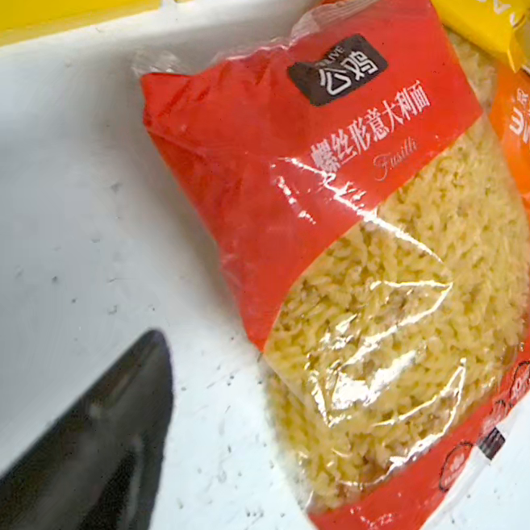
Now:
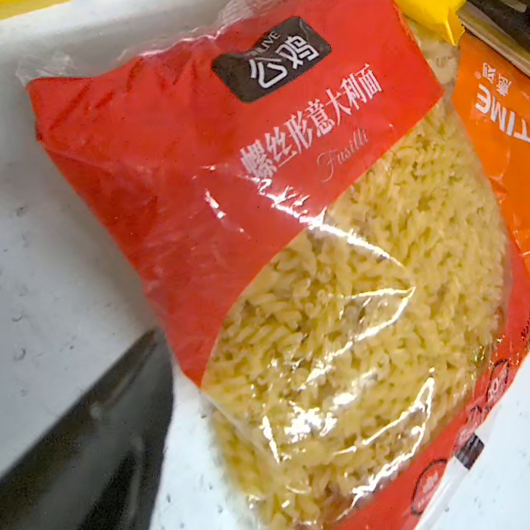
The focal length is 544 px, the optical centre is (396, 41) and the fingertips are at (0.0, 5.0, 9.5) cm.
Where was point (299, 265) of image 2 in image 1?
[353, 253]
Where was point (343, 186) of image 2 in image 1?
[393, 187]
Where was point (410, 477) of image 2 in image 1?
[439, 455]
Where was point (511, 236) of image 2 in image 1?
out of view
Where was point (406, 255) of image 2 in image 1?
[445, 254]
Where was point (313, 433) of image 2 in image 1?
[357, 403]
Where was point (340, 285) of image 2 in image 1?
[386, 275]
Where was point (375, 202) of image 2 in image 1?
[420, 203]
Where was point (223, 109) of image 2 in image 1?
[297, 110]
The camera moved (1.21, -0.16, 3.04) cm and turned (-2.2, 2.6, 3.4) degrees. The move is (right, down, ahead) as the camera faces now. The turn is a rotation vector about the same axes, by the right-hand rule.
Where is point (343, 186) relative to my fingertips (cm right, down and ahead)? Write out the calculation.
In image 1: (393, 187)
Lens distortion: small
With the camera's turn undone = (393, 187) rotated by (2.2, -2.6, -3.4) degrees = (376, 166)
Parallax in x = 376 - 343 = 33 px
Pixels from centre = 376 - 396 = -20 px
Depth = (focal length * move right - pixels from centre * move ahead) / parallax = (544 * 1.21 - (-20) * 3.04) / 33 = (658.24 - (-60.8)) / 33 = 719.04 / 33 = 21.8 cm
Right of the camera ~ -2.2 cm
Down from the camera ~ 5.4 cm
Offset = (right, down, depth) - fingertips = (-2.2, 5.4, 21.8) - (0.0, 5.0, 9.5) = (-2.2, 0.4, 12.3) cm
Between the fingers? no
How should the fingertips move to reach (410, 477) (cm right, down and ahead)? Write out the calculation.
In image 1: (439, 455)
Lens distortion: small
With the camera's turn undone = (439, 455) rotated by (2.2, -2.6, -3.4) degrees = (436, 419)
Parallax in y = 419 - 477 = -58 px
Pixels from centre = 419 - 41 = 378 px
Depth = (focal length * move down - pixels from centre * move ahead) / parallax = (544 * (-0.16) - 378 * 3.04) / (-58) = (-87.04 - 1149.12) / (-58) = -1236.16 / (-58) = 21.3 cm
Right of the camera ~ 0.5 cm
Down from the camera ~ 16.0 cm
Offset = (right, down, depth) - fingertips = (0.5, 16.0, 21.3) - (0.0, 5.0, 9.5) = (0.5, 11.0, 11.8) cm
Between the fingers? no
